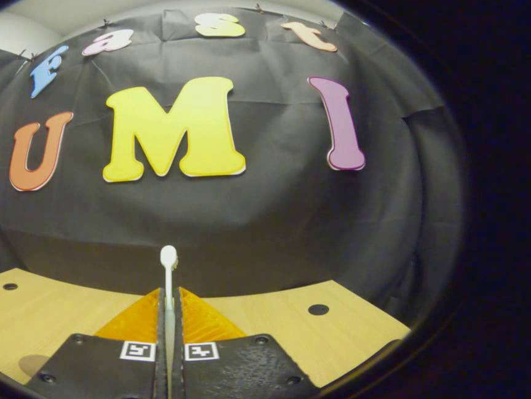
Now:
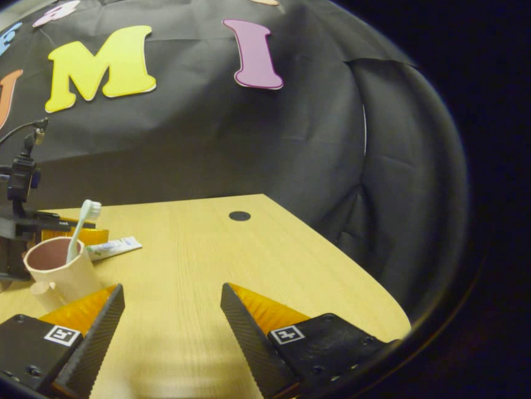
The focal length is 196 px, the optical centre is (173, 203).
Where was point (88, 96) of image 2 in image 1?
[161, 170]
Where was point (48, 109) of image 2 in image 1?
[107, 177]
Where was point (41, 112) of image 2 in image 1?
[98, 178]
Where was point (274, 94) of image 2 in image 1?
[355, 173]
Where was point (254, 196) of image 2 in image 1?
[326, 284]
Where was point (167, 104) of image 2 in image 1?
[259, 194]
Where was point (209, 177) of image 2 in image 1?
[291, 272]
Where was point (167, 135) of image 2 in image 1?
[256, 230]
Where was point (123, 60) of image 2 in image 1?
[203, 126]
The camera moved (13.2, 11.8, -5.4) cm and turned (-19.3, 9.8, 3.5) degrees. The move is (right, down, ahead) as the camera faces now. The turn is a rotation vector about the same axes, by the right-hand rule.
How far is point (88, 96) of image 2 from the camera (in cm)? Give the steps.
In image 1: (161, 170)
Lens distortion: too large to triangulate
Depth by eye ≈ 45.3 cm
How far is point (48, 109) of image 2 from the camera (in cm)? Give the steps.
In image 1: (107, 177)
Lens distortion: too large to triangulate
Depth by eye ≈ 45.5 cm
